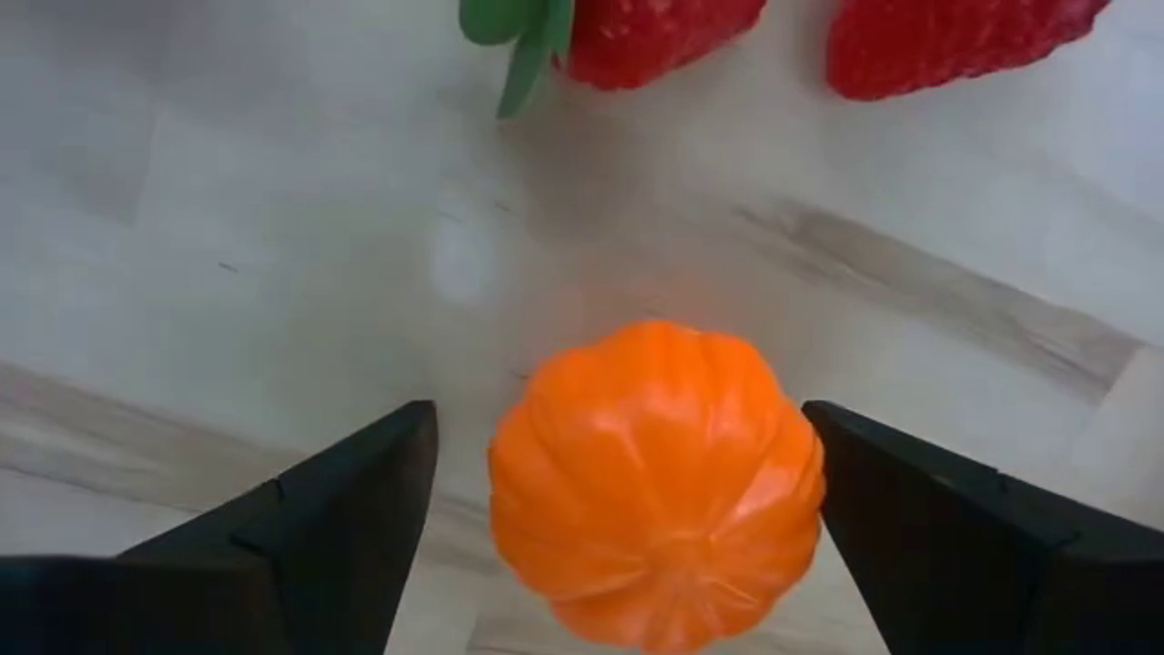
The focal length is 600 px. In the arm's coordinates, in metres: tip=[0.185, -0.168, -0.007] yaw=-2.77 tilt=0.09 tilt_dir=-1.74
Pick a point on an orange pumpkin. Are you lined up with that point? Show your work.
Orange pumpkin: pixel (657, 455)
Spot straight below the gripper: (636, 427)
Gap right in the picture ≈ -0.002 m
Gap up in the picture ≈ 0.011 m (as if seen from straight overhead; perspective puts the point's pixel below the landing spot)
Picture right, in the arm's axes = (cos(yaw), sin(yaw)) = (cos(-2.77), sin(-2.77)) = (-0.932, -0.363)
Picture up, in the arm's axes = (-sin(yaw), cos(yaw)) = (0.363, -0.932)
Move = gap right × picture right + gap up × picture up = -0.002 × (-0.932, -0.363) + 0.011 × (0.363, -0.932) = (0.006, -0.010) m
New position = tip + move = (0.185, -0.168) + (0.006, -0.010) = (0.191, -0.178) m
Distance to move = √(0.006² + (-0.010)²) = 0.012 m
Lined up (within 0.02 m)? 0.012 < 0.02, so yes
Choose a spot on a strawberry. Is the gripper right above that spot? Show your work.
Strawberry: pixel (906, 44)
Spot straight below the gripper: (636, 427)
Gap right in the picture ≈ 0.033 m
Gap up in the picture ≈ 0.063 m
Picture right, in the arm's axes = (cos(yaw), sin(yaw)) = (cos(-2.77), sin(-2.77)) = (-0.932, -0.363)
Picture up, in the arm's axes = (-sin(yaw), cos(yaw)) = (0.363, -0.932)
Move = gap right × picture right + gap up × picture up = 0.033 × (-0.932, -0.363) + 0.063 × (0.363, -0.932) = (-0.008, -0.071) m
New position = tip + move = (0.185, -0.168) + (-0.008, -0.071) = (0.177, -0.239) m
Distance to move = √((-0.008)² + (-0.071)²) = 0.071 m
Lined up (within 0.02 m)? 0.071 ≥ 0.02, so no
